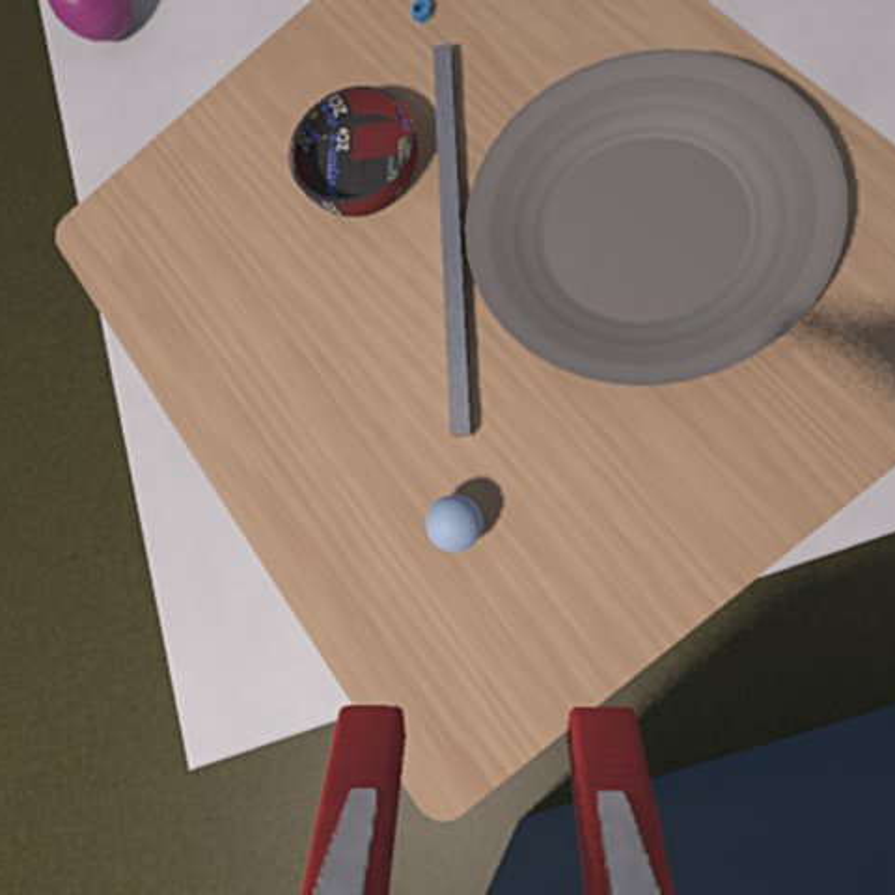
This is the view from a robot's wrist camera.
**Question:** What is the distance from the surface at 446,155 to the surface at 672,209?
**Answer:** 142 mm

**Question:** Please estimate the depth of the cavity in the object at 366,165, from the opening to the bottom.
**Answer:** 18 mm

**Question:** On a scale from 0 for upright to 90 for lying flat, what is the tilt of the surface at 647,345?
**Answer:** 65°

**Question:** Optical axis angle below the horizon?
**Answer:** 71°

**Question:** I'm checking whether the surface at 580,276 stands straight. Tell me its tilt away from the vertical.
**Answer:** 90°

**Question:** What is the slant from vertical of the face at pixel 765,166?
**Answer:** 67°

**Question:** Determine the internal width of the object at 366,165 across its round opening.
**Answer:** 76 mm

